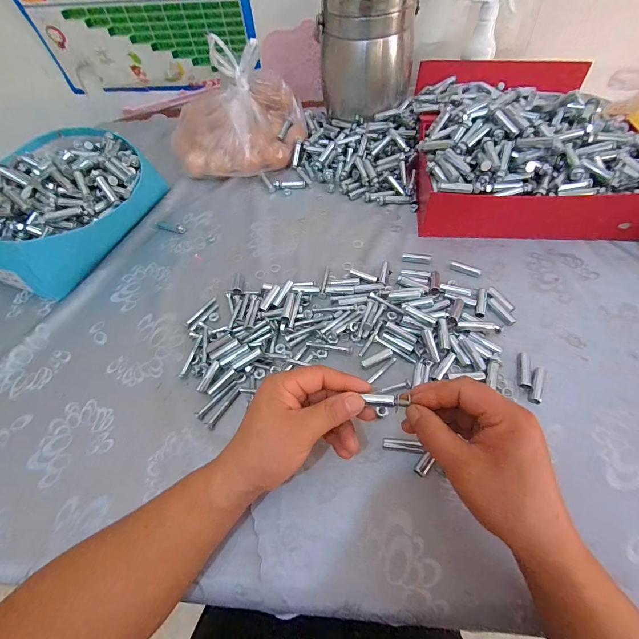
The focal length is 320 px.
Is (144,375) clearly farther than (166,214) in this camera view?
No

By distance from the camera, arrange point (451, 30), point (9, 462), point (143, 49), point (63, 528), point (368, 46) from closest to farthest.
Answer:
1. point (63, 528)
2. point (9, 462)
3. point (368, 46)
4. point (451, 30)
5. point (143, 49)

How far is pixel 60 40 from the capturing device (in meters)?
0.68

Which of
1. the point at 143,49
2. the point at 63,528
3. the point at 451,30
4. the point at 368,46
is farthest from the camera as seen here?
the point at 143,49

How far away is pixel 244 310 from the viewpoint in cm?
42.0

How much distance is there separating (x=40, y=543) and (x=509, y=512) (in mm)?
407

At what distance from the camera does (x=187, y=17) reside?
25.46 inches

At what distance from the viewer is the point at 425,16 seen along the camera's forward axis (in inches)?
23.41

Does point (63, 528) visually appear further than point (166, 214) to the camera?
No

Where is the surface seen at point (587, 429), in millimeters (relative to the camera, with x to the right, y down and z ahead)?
(268, 110, 323)

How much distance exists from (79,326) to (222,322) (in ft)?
0.66

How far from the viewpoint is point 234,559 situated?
288 millimetres

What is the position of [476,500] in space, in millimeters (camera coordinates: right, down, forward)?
(106, 121, 217)

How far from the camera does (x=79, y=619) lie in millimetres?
219

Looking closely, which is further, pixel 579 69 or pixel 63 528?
pixel 579 69

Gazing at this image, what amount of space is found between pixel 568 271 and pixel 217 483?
48.7 cm

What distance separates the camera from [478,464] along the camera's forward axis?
0.22 m

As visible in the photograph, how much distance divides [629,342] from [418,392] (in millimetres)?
291

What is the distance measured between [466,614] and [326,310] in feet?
1.03

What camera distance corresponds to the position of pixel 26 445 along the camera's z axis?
0.36m

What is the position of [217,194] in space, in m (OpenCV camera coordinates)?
(-0.181, -0.222, 0.575)

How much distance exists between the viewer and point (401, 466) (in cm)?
31.4

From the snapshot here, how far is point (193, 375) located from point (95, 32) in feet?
2.58
